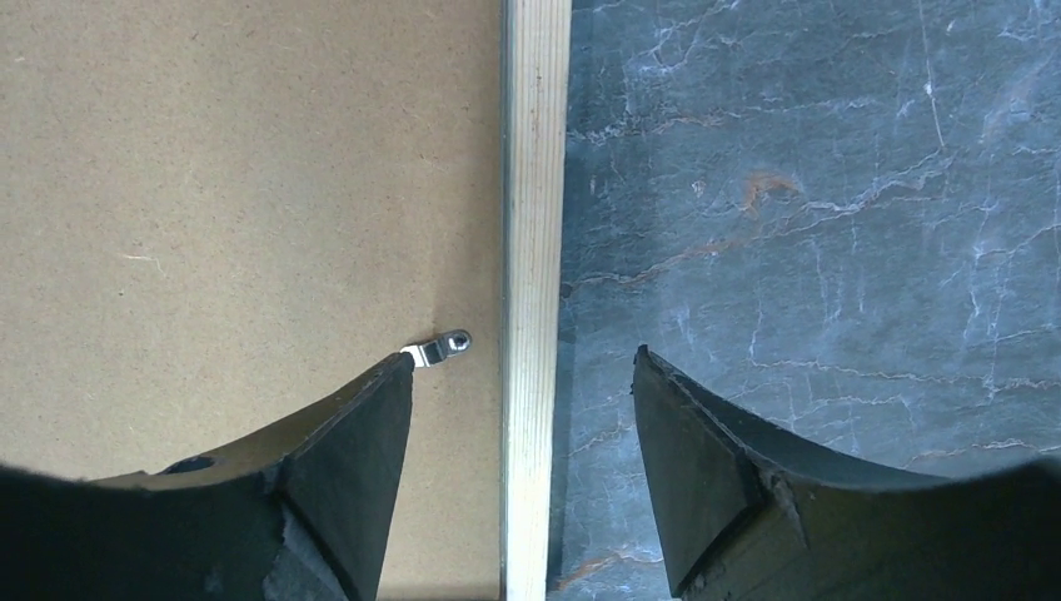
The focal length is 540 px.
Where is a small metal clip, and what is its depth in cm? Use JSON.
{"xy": [432, 351], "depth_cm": 16.7}
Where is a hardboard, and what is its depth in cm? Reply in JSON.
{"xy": [252, 207], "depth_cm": 15.5}
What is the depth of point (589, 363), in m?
0.188
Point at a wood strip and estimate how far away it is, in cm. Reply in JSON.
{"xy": [536, 40], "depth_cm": 13.9}
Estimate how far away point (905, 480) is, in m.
0.063
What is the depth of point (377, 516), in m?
0.113
